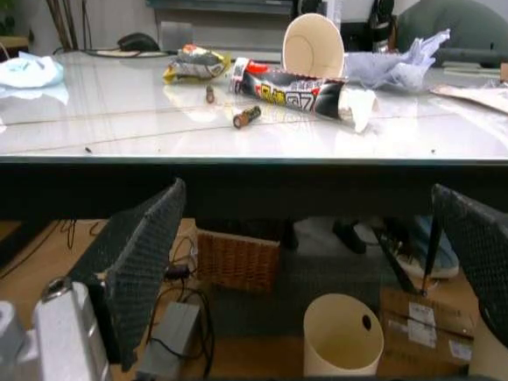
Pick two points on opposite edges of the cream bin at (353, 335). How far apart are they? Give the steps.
Actual span ≈ 23.1 cm
Endpoints: (304, 335), (383, 335)
Apparent span = 383 - 304 = 79 px
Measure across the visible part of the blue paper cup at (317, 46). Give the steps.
Actual span ≈ 8.8 cm
Endpoints: (283, 46), (343, 46)
Apparent span = 343 - 283 = 60 px
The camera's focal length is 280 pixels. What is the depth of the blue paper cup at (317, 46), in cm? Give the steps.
Depth = focal length * actual span / apparent span = 280 * 8.8 / 60 = 41.1 cm
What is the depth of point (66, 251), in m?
1.44
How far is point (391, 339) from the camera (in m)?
0.87
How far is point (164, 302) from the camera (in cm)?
121.8
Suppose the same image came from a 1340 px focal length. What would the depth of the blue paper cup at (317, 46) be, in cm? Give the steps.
Depth = focal length * actual span / apparent span = 1340 * 8.8 / 60 = 196.5 cm
